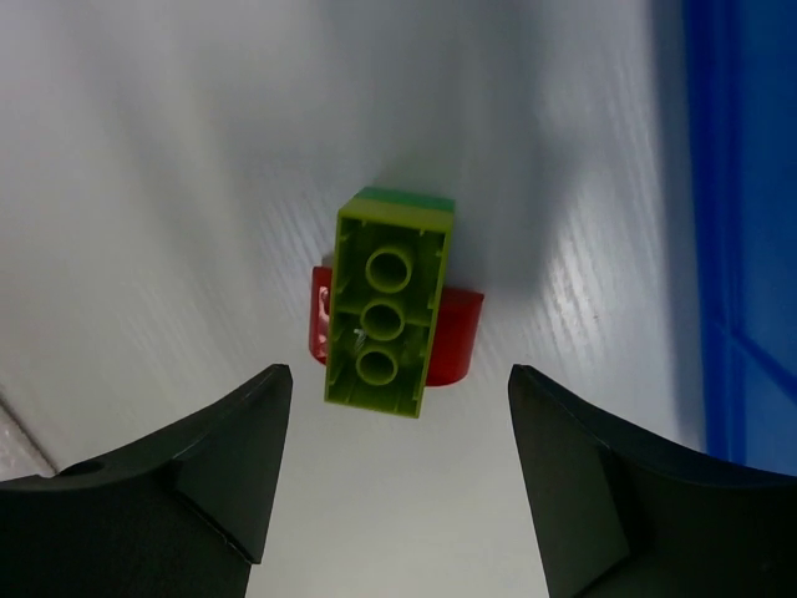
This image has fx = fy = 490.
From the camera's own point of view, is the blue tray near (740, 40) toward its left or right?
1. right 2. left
1
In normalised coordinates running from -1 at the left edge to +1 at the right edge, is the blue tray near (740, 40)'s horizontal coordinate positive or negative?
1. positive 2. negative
1
